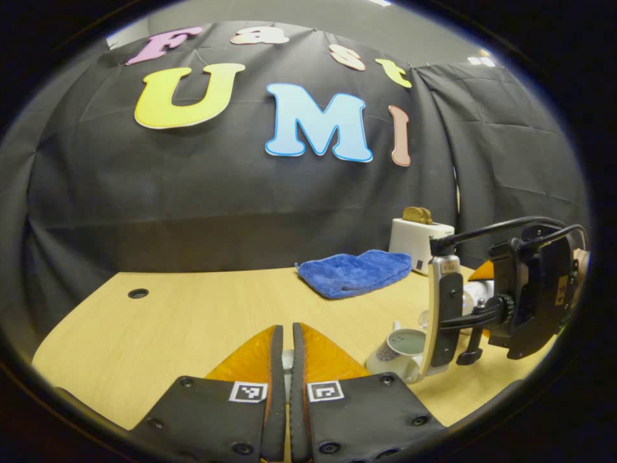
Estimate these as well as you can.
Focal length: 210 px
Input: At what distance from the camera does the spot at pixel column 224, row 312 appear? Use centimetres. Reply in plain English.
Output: The distance from the camera to the spot at pixel column 224, row 312 is 36.4 centimetres.
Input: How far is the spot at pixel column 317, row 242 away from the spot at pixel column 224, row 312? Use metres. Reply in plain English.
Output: The actual distance between the spot at pixel column 317, row 242 and the spot at pixel column 224, row 312 is close to 0.399 metres.
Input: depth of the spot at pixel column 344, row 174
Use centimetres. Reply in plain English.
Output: The z-distance from the camera to the spot at pixel column 344, row 174 is 67.0 centimetres.
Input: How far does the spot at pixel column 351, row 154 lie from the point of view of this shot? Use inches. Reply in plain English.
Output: Measured from the camera, the spot at pixel column 351, row 154 is 26.0 inches away.
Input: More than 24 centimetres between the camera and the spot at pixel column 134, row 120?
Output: yes
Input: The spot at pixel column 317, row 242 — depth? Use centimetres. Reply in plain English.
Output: The depth of the spot at pixel column 317, row 242 is 67.5 centimetres.
